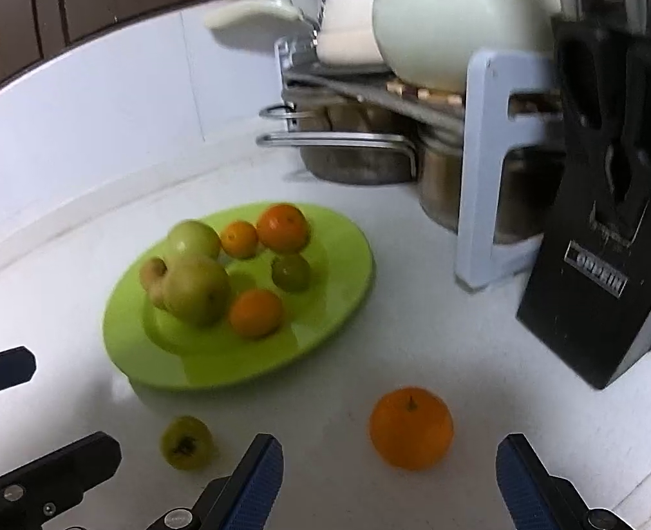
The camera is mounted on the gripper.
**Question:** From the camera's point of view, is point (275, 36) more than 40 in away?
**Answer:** no

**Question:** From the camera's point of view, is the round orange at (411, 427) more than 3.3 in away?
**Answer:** yes

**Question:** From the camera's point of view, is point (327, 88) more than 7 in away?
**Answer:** yes

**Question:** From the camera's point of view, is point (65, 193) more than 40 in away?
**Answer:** no

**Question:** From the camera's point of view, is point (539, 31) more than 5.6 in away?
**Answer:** yes

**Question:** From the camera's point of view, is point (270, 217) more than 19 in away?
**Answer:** no

